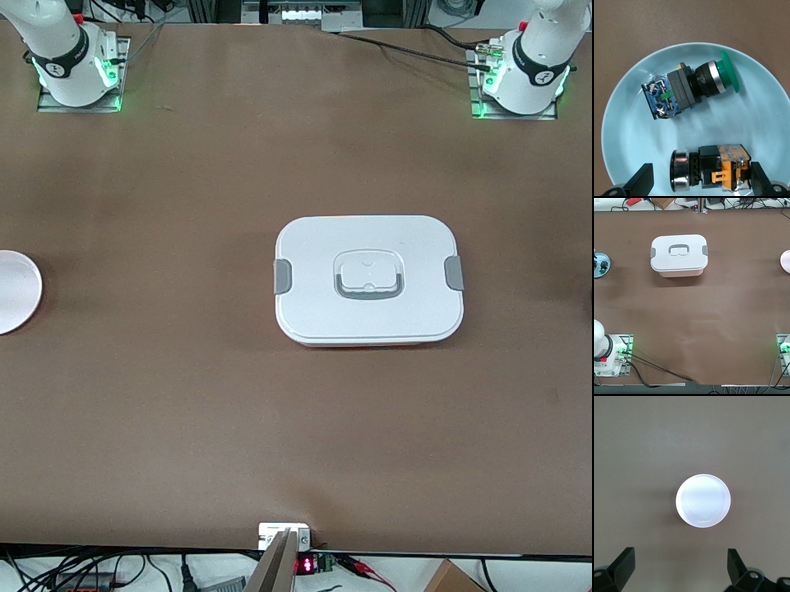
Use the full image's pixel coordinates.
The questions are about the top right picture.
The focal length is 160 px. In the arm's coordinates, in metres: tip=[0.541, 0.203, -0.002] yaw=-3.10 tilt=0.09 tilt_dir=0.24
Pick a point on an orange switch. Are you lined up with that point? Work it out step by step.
Orange switch: at (710, 169)
Where the gripper would land: (703, 165)
Gap right in the picture ≈ 0.012 m
Gap up in the picture ≈ 0.013 m (measured in the arm's xy plane; from this camera angle, the point appears below the landing spot)
Picture right, in the arm's axes = (cos(yaw), sin(yaw)) = (cos(-3.10), sin(-3.10)) = (-0.999, -0.042)
Picture up, in the arm's axes = (-sin(yaw), cos(yaw)) = (0.042, -0.999)
Move = gap right × picture right + gap up × picture up = 0.012 × (-0.999, -0.042) + 0.013 × (0.042, -0.999) = (-0.011, -0.013) m
Target = tip + move = (0.541, 0.203) + (-0.011, -0.013) = (0.530, 0.190) m
Distance to move = √((-0.011)² + (-0.013)²) = 0.017 m
Lined up (within 0.02 m)? 0.017 < 0.02, so yes
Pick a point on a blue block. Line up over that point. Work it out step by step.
Blue block: at (695, 86)
Where the gripper would land: (703, 165)
Gap right in the picture ≈ -0.002 m
Gap up in the picture ≈ 0.079 m
Picture right, in the arm's axes = (cos(yaw), sin(yaw)) = (cos(-3.10), sin(-3.10)) = (-0.999, -0.042)
Picture up, in the arm's axes = (-sin(yaw), cos(yaw)) = (0.042, -0.999)
Move = gap right × picture right + gap up × picture up = -0.002 × (-0.999, -0.042) + 0.079 × (0.042, -0.999) = (0.005, -0.079) m
Target = tip + move = (0.541, 0.203) + (0.005, -0.079) = (0.546, 0.124) m
Distance to move = √(0.005² + (-0.079)²) = 0.079 m
Already lined up (within 0.02 m)? 0.079 ≥ 0.02, so no
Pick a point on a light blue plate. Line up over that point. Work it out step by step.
Light blue plate: at (627, 140)
Where the gripper would land: (703, 165)
Gap right in the picture ≈ -0.081 m
Gap up in the picture ≈ 0.023 m
Picture right, in the arm's axes = (cos(yaw), sin(yaw)) = (cos(-3.10), sin(-3.10)) = (-0.999, -0.042)
Picture up, in the arm's axes = (-sin(yaw), cos(yaw)) = (0.042, -0.999)
Move = gap right × picture right + gap up × picture up = -0.081 × (-0.999, -0.042) + 0.023 × (0.042, -0.999) = (0.082, -0.020) m
Target = tip + move = (0.541, 0.203) + (0.082, -0.020) = (0.623, 0.183) m
Distance to move = √(0.082² + (-0.020)²) = 0.084 m
Already lined up (within 0.02 m)? 0.084 ≥ 0.02, so no
